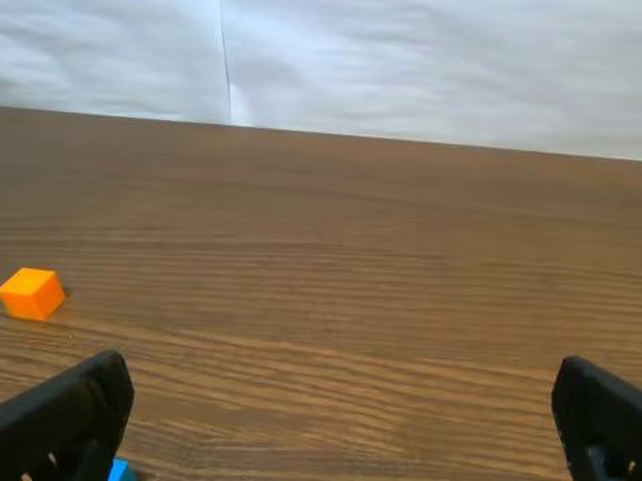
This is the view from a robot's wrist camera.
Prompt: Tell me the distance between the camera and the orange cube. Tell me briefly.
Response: Somewhere near 30.6 cm.

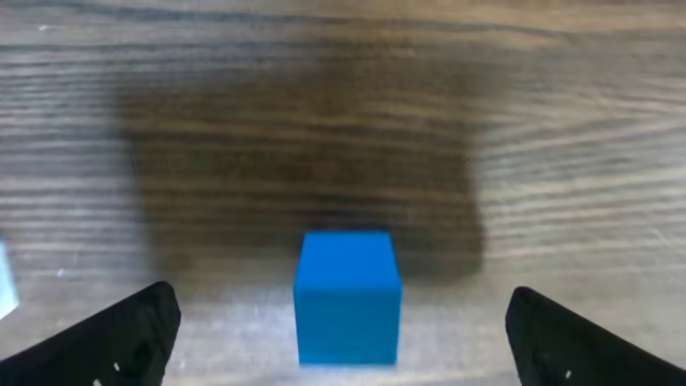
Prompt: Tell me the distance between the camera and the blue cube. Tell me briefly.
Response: Somewhere near 8.2 cm.

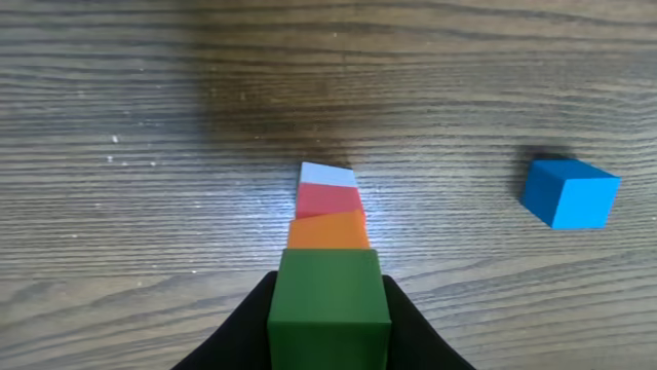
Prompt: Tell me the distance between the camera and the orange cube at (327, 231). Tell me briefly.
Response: Somewhere near 11.0 cm.

